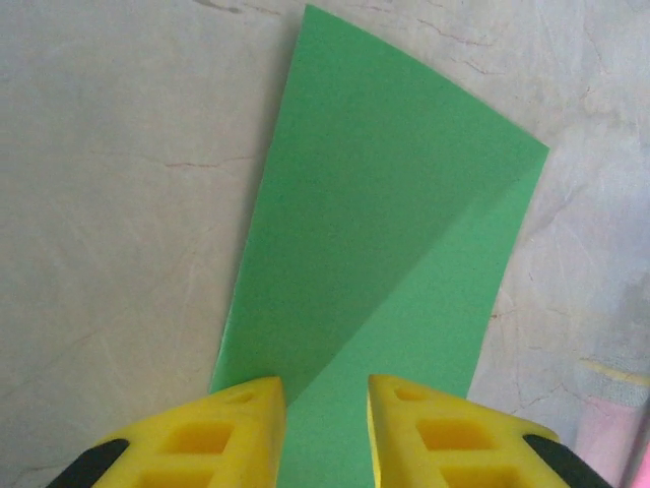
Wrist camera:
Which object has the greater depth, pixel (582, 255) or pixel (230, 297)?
Pixel (582, 255).
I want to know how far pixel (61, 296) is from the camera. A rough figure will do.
0.06 m.
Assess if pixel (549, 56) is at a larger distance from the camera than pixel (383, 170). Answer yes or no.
Yes.
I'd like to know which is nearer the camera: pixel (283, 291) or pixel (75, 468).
Pixel (75, 468).
